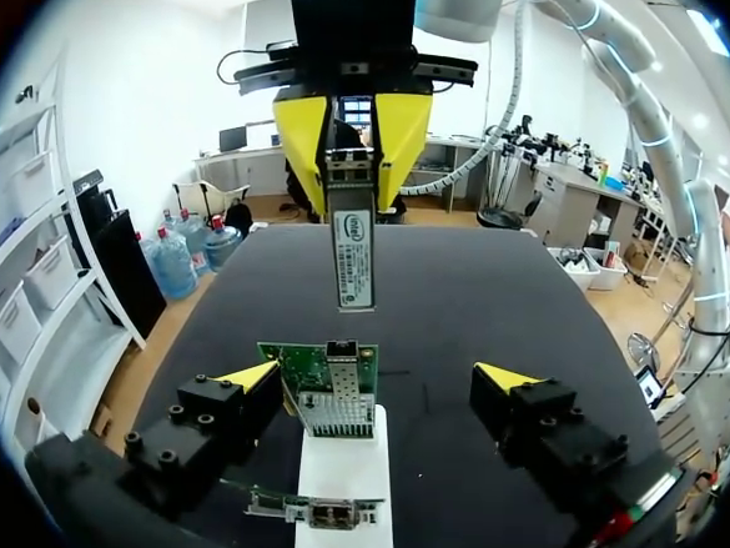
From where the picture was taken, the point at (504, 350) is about 0.30 metres away.
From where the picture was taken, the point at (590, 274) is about 1.36 metres away.
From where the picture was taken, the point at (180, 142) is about 1.79 metres away.
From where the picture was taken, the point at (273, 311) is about 0.36 metres away.
